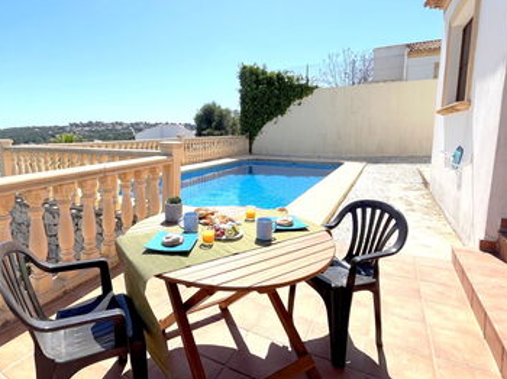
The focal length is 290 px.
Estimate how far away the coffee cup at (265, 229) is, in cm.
158.5
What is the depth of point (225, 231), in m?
1.644
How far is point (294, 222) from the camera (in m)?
1.764
